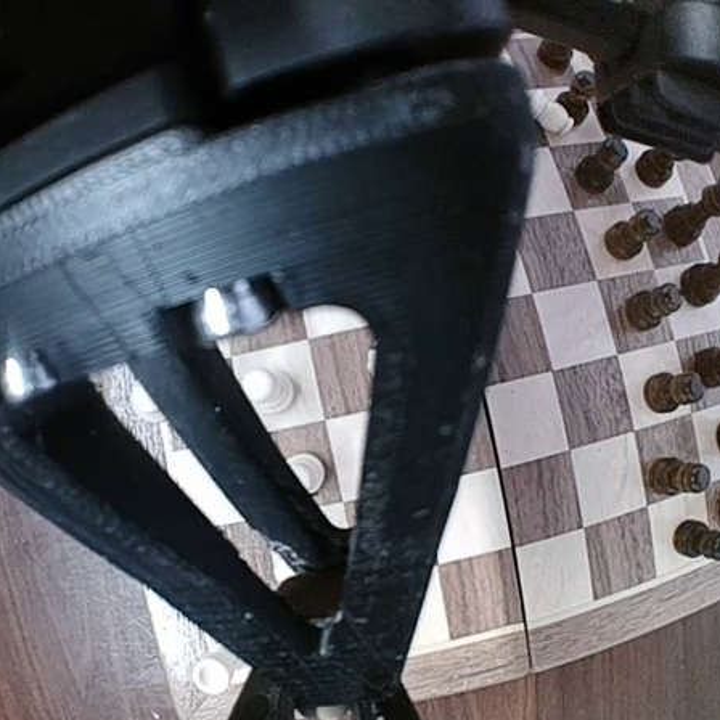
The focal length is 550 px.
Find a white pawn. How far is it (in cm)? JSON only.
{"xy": [267, 386], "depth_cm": 20.1}
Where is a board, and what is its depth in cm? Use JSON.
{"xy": [560, 566], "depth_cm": 18.4}
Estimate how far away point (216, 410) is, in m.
0.086
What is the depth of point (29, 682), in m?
0.221
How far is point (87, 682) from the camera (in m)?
0.219
